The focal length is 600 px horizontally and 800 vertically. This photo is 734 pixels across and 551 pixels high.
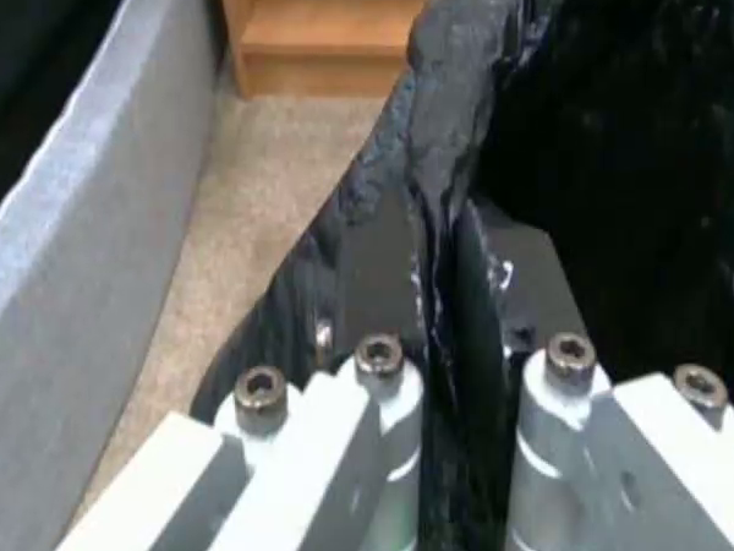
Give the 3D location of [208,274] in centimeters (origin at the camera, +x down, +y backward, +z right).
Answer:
(-0.1, -65.9, -17.3)

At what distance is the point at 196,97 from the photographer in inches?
28.13

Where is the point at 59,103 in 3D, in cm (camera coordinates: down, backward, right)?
(-11.4, -52.4, -27.1)

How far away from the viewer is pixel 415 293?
0.103 metres

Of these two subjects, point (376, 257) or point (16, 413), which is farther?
point (16, 413)

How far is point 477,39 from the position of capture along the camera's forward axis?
0.144 meters

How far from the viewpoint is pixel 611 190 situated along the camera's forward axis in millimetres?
214

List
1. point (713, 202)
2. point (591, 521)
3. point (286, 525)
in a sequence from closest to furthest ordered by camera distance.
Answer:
point (286, 525)
point (591, 521)
point (713, 202)

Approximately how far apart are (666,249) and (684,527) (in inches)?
6.89

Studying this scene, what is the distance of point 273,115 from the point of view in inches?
31.61

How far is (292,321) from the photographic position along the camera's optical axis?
137 millimetres

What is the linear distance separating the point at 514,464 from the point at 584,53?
0.393 feet

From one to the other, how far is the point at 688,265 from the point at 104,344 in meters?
0.468

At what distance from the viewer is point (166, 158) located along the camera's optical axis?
0.629 meters

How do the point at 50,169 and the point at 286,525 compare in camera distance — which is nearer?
the point at 286,525

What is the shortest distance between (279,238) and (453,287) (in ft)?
1.874

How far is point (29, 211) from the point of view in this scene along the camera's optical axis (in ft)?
1.486

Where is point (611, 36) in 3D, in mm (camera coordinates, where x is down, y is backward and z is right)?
(-56, -183, 77)

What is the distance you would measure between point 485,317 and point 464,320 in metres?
0.012

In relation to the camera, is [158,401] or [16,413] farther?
[158,401]

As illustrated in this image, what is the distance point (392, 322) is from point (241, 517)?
0.036 m

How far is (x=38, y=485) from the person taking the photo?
47.0cm

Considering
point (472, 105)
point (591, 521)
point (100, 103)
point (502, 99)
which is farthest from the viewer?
point (100, 103)
